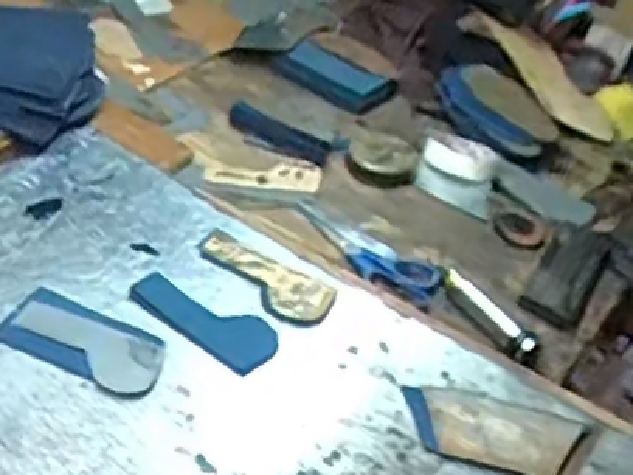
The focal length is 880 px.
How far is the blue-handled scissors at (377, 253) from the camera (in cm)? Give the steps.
Opposite edges: (296, 207), (443, 284)
Real size parallel to the image plane ≈ 16.3 cm
Size in the image = √((443 - 296)² + (284 - 207)²) = 166 px
Distance = focal length · real size / size in the image = 880 · 16.3 / 166 = 86.4 cm
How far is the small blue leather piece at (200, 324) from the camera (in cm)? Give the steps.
Opposite edges: (147, 275), (268, 360)
Real size parallel to the image plane ≈ 12.3 cm
Size in the image = √((268 - 147)² + (360 - 275)²) = 148 px
Distance = focal length · real size / size in the image = 880 · 12.3 / 148 = 73.1 cm
